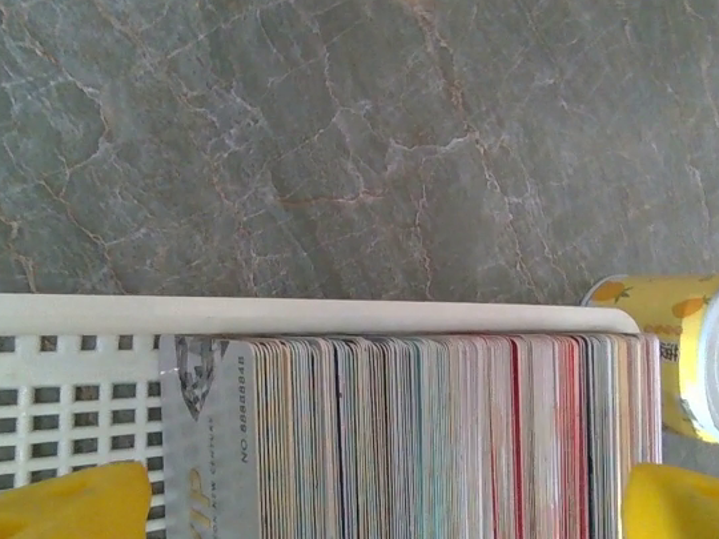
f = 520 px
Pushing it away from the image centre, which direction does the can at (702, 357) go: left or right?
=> right
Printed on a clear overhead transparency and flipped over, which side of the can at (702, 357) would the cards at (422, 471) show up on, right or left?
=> right
